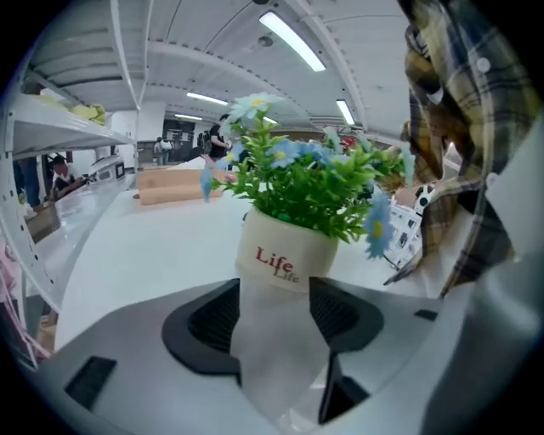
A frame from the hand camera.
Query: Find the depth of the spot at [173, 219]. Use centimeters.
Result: The spot at [173, 219] sits about 21.5 centimeters away.
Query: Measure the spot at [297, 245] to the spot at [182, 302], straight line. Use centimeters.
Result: Straight line: 10.5 centimeters.
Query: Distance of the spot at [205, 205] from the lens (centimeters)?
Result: Looks like 30.3 centimeters.
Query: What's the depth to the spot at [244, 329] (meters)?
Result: 0.086 meters or so.
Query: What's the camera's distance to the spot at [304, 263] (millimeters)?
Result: Depth: 130 millimeters.
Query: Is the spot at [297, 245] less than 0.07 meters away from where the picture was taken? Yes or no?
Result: no
